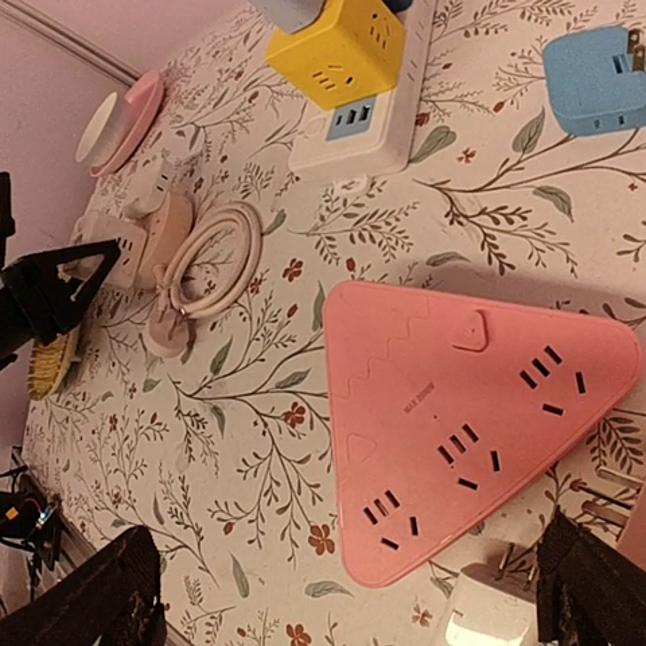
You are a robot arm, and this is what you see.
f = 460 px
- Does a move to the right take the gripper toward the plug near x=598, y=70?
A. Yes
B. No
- A
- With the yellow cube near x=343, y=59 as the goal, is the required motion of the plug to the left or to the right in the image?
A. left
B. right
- A
